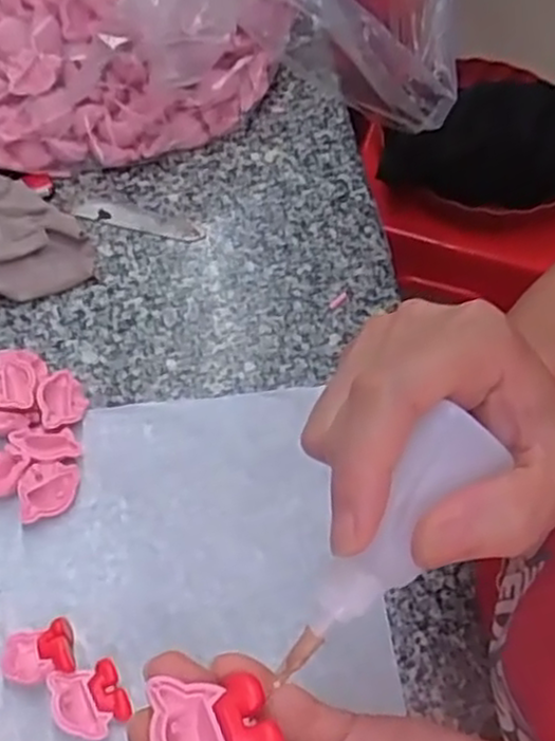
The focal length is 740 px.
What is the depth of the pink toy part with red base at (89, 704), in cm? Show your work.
Opposite edges: (52, 717), (129, 696)
True size ≈ 3.8 cm
Size in pixels = √((129 - 52)² + (717 - 696)²) = 80 px
Depth = focal length × true size / size in pixels = 740 × 3.8 / 80 = 35.1 cm
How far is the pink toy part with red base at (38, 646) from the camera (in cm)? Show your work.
Opposite edges: (2, 664), (74, 642)
True size ≈ 3.7 cm
Size in pixels = √((74 - 2)² + (664 - 642)²) = 75 px
Depth = focal length × true size / size in pixels = 740 × 3.7 / 75 = 36.5 cm
